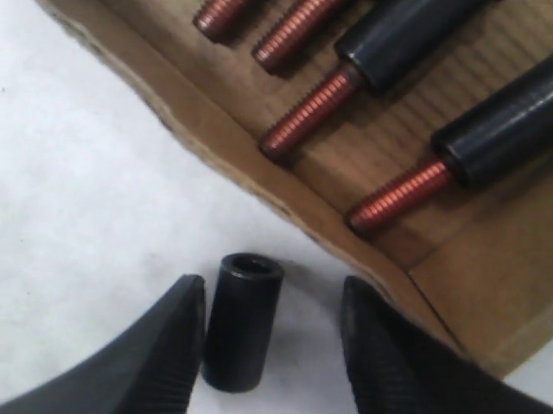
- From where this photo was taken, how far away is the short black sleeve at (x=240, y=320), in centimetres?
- Approximately 11.4 centimetres.
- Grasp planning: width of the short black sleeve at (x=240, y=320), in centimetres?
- Something like 1.7 centimetres.
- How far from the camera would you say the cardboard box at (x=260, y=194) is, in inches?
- It's about 3.5 inches away.
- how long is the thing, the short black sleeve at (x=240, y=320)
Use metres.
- It's 0.038 metres long.
